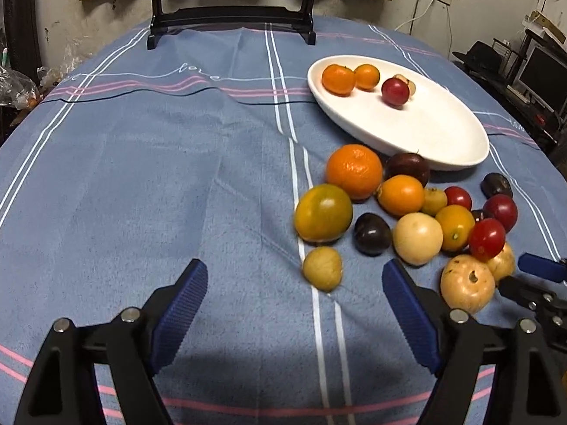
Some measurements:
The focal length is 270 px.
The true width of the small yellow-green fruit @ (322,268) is 0.026 metres.
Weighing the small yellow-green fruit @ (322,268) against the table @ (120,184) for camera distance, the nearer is the small yellow-green fruit.
